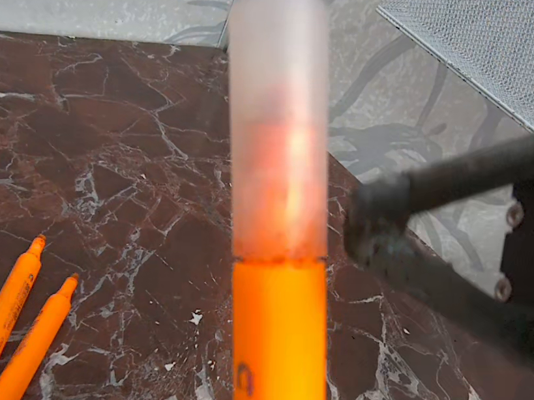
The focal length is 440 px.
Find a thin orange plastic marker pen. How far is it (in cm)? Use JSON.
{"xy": [278, 23], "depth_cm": 6.0}
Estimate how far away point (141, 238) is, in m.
0.387
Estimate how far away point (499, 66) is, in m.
0.537
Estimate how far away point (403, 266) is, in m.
0.102
